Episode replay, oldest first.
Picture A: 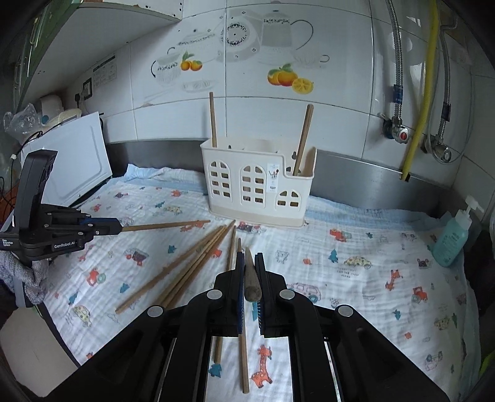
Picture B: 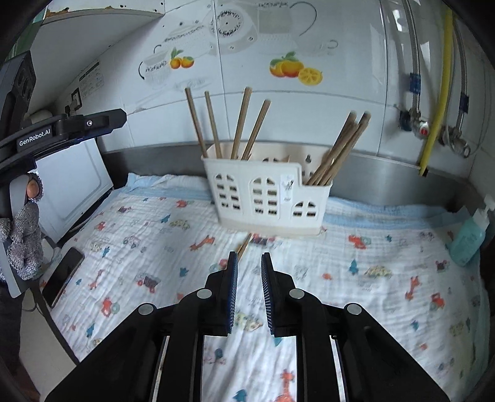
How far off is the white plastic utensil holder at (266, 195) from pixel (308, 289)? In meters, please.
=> Somewhere around 0.151 m.
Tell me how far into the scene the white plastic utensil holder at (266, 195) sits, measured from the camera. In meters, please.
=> 0.278 m, roughly.
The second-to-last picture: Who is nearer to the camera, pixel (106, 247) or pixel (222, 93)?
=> Closer: pixel (106, 247)
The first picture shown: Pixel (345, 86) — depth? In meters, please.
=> Roughly 0.296 m.
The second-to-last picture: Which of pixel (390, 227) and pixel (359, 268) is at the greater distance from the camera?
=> Looks like pixel (390, 227).
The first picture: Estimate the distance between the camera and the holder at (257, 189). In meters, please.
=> It's about 0.316 m away.
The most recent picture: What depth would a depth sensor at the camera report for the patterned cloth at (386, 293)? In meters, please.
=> Approximately 0.208 m.
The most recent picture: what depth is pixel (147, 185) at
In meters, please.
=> Depth: 0.498 m.
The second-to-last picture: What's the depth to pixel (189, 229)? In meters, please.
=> 0.344 m.
